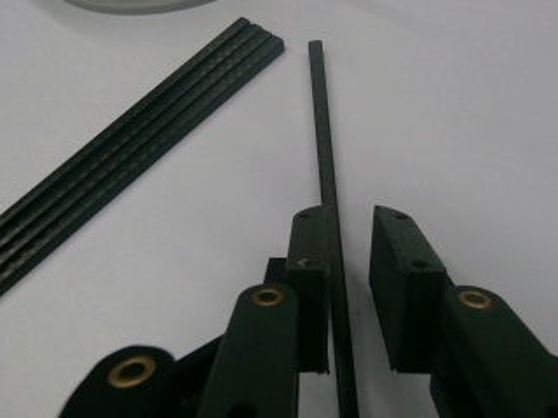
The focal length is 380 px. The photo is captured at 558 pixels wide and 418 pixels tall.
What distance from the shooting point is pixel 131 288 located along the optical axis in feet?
0.415

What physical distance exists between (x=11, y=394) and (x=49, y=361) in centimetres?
1.2

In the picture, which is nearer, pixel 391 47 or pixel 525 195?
pixel 525 195

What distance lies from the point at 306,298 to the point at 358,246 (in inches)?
1.67

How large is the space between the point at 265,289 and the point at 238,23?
14.4 cm

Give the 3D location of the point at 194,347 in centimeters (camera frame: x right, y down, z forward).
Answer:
(-2.5, 4.1, 11.4)

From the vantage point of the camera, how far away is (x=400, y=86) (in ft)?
0.498

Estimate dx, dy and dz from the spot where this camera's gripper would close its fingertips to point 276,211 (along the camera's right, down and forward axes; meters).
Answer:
(-0.019, -0.008, 0.021)

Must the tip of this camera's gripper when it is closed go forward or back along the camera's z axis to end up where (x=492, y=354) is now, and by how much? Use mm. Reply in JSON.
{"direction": "back", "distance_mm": 58}

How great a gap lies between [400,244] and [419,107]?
8.8 cm

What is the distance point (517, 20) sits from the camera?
162 millimetres

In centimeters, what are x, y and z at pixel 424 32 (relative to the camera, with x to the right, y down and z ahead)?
(6.6, -8.0, 16.5)

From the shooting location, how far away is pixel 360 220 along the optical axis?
126mm

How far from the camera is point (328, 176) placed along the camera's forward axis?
0.441ft

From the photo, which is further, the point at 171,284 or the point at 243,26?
the point at 243,26

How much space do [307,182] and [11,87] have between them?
14.6 cm

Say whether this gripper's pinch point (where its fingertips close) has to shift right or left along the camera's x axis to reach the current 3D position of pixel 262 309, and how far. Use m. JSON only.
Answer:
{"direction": "left", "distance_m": 0.021}

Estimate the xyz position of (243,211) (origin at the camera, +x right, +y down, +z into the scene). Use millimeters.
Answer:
(-12, 1, 134)

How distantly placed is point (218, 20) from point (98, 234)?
4.60 inches

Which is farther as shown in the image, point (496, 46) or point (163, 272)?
point (496, 46)

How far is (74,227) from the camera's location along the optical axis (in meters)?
0.139

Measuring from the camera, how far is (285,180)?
13.8 centimetres

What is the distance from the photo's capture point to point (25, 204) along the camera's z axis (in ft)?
0.469

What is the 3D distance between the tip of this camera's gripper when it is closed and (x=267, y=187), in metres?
0.038

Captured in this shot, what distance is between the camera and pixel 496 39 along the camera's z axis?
158 mm
